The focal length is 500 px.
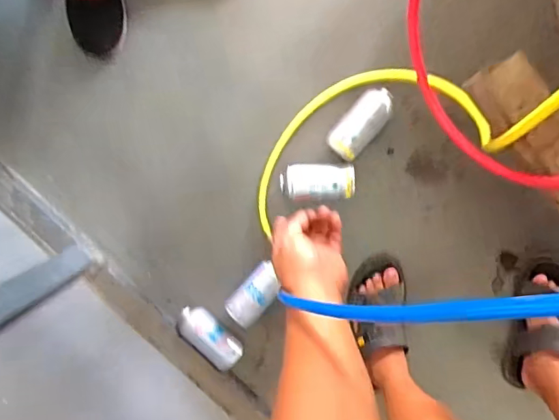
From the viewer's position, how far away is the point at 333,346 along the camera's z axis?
17.38 inches

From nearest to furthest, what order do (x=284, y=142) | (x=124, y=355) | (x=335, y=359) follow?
(x=335, y=359)
(x=124, y=355)
(x=284, y=142)

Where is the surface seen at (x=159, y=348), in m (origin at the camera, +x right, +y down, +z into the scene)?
(-0.232, 0.268, 0.972)

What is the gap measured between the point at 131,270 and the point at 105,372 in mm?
211

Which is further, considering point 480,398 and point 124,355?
point 480,398

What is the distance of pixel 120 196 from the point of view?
3.250ft

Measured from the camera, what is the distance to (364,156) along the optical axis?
97.6cm

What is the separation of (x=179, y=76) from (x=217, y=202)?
258 millimetres

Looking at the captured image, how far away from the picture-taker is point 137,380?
88.3cm

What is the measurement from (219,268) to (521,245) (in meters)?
0.61

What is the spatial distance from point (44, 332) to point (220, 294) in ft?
1.16

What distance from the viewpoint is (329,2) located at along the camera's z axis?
92.7cm

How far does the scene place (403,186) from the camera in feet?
3.23

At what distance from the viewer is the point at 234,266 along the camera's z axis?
1.03 m

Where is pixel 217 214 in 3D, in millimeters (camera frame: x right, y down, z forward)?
(-128, 9, 1030)

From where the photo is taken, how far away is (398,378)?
87.0cm

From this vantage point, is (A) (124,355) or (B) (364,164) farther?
(B) (364,164)

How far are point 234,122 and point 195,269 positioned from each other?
31.0cm

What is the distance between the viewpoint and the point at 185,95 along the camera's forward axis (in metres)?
0.98

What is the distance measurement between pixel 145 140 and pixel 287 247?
0.55m

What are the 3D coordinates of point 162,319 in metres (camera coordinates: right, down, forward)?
(-0.232, 0.217, 0.993)

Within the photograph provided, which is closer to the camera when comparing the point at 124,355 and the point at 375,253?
the point at 124,355

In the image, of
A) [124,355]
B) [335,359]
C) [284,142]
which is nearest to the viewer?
[335,359]
